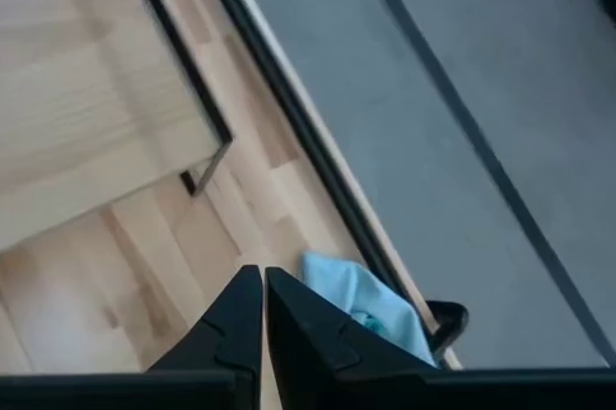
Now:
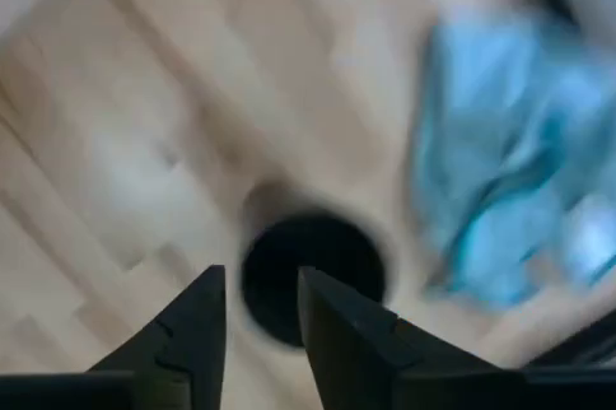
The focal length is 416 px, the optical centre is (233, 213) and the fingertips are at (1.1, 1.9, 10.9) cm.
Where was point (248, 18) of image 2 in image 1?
[185, 236]
